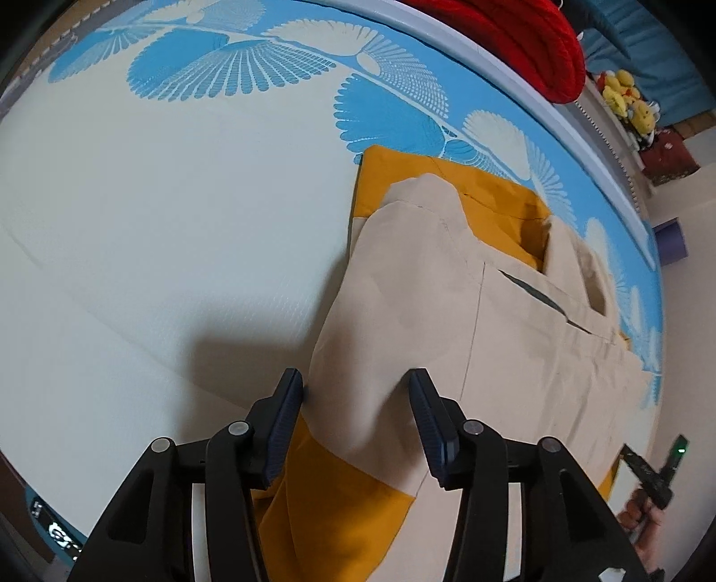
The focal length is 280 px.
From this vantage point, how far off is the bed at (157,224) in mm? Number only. 143
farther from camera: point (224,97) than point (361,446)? Yep.
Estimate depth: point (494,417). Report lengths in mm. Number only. 162
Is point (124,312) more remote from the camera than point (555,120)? Nope.
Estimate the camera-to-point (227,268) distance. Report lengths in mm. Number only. 156
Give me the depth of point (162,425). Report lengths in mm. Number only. 127
